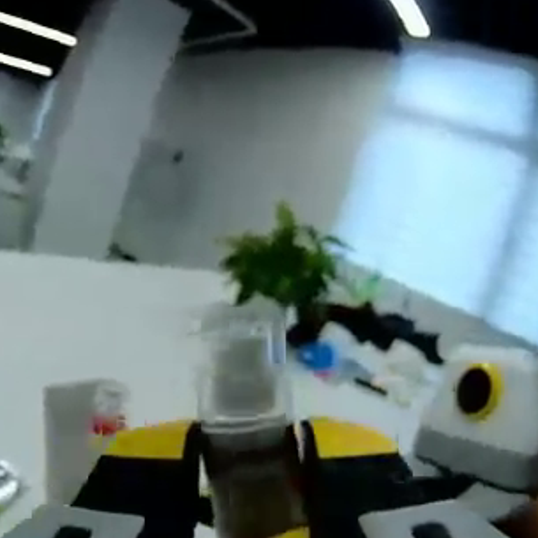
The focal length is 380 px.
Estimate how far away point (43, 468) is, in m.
0.377
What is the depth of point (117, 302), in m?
1.003
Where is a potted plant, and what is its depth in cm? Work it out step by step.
Pixel: (290, 263)
Endpoints: (240, 234), (325, 300)
Span in the image = √((325 - 240)² + (300 - 234)²) = 108 px
Real span ≈ 32.5 cm
Distance = focal length · real span / span in the image = 380 · 32.5 / 108 = 114.4 cm
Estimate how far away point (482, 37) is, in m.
1.785
